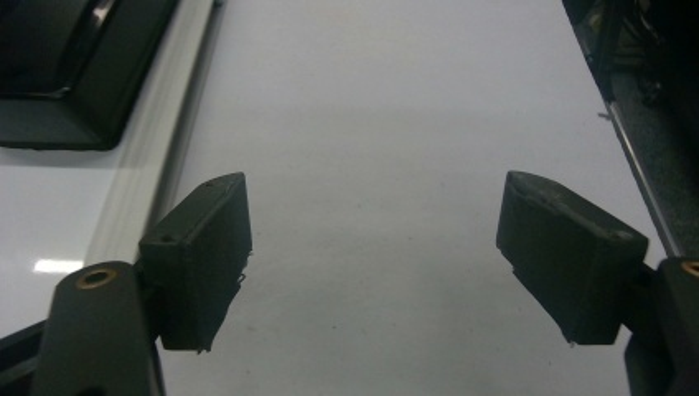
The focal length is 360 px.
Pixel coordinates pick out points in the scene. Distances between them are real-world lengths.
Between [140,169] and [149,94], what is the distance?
3.6cm

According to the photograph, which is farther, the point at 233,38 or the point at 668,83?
the point at 668,83

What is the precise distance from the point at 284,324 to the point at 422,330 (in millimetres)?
45

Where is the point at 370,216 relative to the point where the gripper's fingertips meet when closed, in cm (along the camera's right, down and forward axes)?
(-0.1, 0.1, 2.2)

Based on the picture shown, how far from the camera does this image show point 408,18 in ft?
0.619

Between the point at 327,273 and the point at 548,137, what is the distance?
0.110 meters

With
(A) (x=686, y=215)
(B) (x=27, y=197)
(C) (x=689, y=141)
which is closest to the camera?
(B) (x=27, y=197)

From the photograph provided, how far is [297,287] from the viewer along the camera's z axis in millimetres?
122

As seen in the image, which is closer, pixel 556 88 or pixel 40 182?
pixel 40 182

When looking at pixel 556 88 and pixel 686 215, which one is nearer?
pixel 556 88

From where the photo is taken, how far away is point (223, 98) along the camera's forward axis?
0.161 m

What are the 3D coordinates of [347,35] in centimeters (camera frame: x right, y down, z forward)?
(-0.1, -8.3, 18.2)

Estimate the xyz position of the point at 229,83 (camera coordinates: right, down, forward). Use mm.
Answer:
(-55, -53, 166)

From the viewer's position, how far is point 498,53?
17.8 centimetres

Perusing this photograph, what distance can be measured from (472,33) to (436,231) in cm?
11.5

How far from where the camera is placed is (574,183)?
0.143 meters

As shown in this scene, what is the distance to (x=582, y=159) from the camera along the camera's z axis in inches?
5.84

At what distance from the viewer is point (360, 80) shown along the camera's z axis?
0.168 metres

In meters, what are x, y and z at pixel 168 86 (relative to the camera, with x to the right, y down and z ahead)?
(-0.076, -0.047, 0.150)

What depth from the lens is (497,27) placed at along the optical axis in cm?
18.7

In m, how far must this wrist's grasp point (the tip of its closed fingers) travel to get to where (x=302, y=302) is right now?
0.038

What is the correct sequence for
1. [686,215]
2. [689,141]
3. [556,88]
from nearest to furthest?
[556,88] < [686,215] < [689,141]

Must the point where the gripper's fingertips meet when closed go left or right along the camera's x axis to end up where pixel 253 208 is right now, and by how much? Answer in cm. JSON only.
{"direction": "left", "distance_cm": 4.5}

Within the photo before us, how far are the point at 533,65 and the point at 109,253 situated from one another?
19.7cm

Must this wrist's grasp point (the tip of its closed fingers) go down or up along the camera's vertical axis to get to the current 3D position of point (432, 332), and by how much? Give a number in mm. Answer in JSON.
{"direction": "down", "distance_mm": 37}

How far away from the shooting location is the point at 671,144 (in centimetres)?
88.6

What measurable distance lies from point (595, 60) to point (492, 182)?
3.557ft
